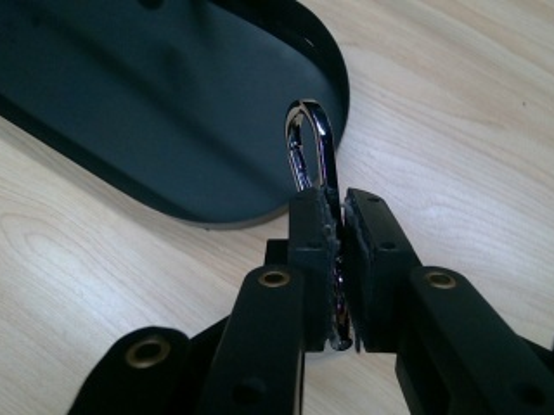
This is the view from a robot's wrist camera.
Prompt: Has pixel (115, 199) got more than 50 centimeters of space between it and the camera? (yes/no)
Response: No

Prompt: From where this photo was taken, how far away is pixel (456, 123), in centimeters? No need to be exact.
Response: Depth: 24 centimeters.

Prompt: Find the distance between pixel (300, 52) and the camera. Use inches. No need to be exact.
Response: I'd say 10 inches.

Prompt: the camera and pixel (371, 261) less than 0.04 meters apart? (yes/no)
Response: No

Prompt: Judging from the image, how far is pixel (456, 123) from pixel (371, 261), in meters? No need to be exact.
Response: ~0.20 meters

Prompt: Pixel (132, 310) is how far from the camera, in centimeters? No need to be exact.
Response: 23 centimeters.

